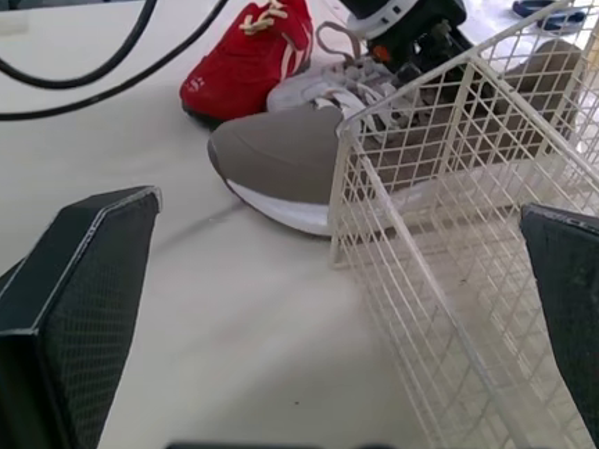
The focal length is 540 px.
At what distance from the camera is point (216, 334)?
288 mm

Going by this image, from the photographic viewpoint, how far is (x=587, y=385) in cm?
7.8

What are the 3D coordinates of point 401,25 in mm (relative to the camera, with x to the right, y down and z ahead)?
(63, -124, 330)

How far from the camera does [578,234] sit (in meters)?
0.083

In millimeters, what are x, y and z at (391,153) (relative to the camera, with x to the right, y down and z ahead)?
(50, -40, 296)

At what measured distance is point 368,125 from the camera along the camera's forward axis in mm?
276

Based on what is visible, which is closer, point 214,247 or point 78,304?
point 78,304

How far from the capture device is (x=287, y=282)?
0.314 m

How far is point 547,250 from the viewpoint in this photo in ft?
0.304

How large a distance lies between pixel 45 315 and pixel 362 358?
0.765 ft

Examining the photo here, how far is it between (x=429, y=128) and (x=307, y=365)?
0.140 metres

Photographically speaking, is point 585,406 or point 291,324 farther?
point 291,324

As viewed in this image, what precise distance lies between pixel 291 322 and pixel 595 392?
224 mm

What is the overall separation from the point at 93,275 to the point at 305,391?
0.686 ft

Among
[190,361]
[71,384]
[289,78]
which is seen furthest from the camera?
[289,78]

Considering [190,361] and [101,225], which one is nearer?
[101,225]

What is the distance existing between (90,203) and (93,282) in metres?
0.016

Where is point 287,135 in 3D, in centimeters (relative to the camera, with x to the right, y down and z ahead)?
(-0.7, -5.6, 33.3)

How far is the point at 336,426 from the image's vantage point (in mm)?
252

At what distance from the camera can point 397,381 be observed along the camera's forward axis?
0.880 feet

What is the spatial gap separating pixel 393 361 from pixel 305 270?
7.5cm

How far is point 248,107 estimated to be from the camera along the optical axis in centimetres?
41.5

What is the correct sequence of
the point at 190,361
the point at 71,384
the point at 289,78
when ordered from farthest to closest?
the point at 289,78 → the point at 190,361 → the point at 71,384
